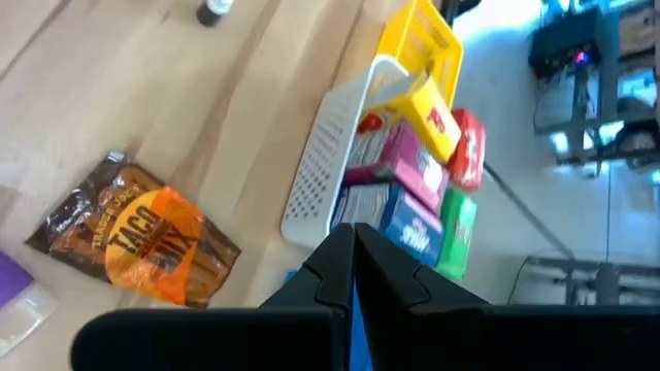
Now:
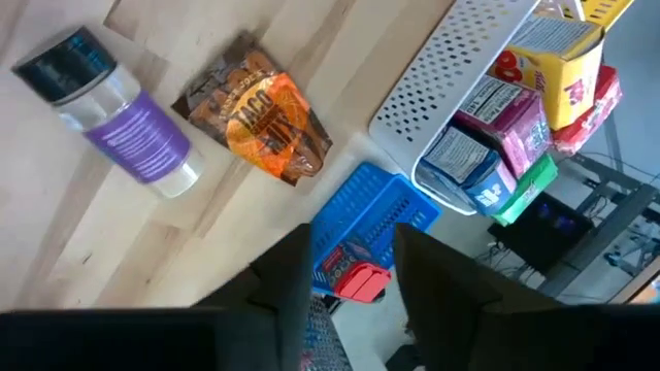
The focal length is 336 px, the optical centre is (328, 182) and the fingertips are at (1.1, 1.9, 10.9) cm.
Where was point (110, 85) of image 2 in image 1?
out of view
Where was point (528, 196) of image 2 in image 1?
[462, 236]
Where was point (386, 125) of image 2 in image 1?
[294, 217]
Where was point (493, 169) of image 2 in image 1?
[401, 201]
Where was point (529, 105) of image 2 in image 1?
[402, 135]
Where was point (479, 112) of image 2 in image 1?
[364, 160]
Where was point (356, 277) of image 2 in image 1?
out of view
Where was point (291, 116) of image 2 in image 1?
[182, 227]
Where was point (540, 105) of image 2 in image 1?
[415, 137]
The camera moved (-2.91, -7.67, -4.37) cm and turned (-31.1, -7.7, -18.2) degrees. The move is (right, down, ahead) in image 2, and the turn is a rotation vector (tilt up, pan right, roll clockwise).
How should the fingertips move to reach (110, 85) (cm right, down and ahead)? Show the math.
In image 1: out of view, so can't triangulate
Depth ≈ 18.8 cm
Right of the camera ≈ -12.4 cm
Down from the camera ≈ -5.5 cm
From the fingertips = (right, down, depth) - fingertips = (-12.4, -5.5, 18.8) - (1.1, 1.9, 10.9) = (-13.5, -7.4, 7.9) cm
Between the fingers? no
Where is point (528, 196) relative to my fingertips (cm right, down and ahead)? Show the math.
In image 1: (462, 236)
Lens distortion: small
With the camera's turn undone = (462, 236) rotated by (31.1, 7.7, 18.2) degrees = (527, 100)
Disparity in y = 100 - 196 = -96 px
Pixels from centre = 100 - 182 = -82 px
Depth = (focal length · move down - pixels from centre · move ahead) / disparity = (336 · (-7.67) - (-82) · (-4.37)) / (-96) = (-2577.12 - 358.34) / (-96) = -2935.46 / (-96) = 30.6 cm
Right of the camera ≈ 18.4 cm
Down from the camera ≈ 1.3 cm
From the fingertips = (right, down, depth) - fingertips = (18.4, 1.3, 30.6) - (1.1, 1.9, 10.9) = (17.3, -0.6, 19.7) cm
Between the fingers? no
